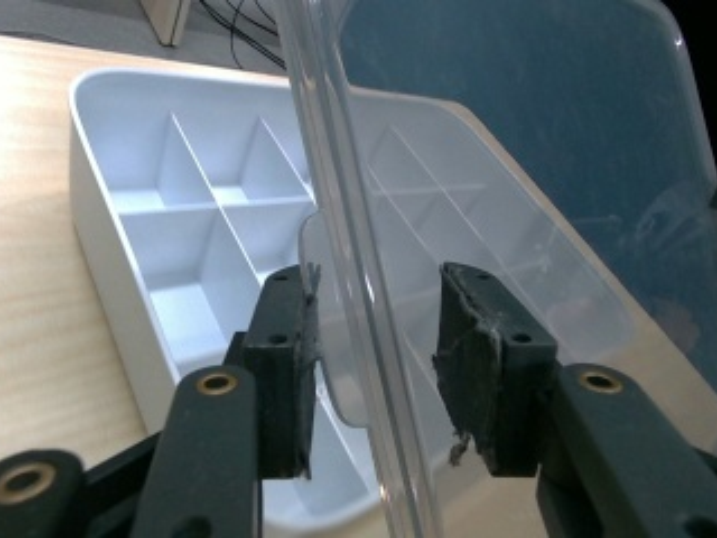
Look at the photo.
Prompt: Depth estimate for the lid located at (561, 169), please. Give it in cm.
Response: Approximately 20.2 cm

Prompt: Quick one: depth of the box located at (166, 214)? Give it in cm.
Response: Approximately 23.3 cm

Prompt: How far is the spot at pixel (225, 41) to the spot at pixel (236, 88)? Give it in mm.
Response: Approximately 1797 mm

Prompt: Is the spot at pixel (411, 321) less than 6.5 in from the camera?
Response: Yes

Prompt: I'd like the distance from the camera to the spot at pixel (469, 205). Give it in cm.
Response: Approximately 16.9 cm

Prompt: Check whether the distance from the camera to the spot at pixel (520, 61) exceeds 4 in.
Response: Yes

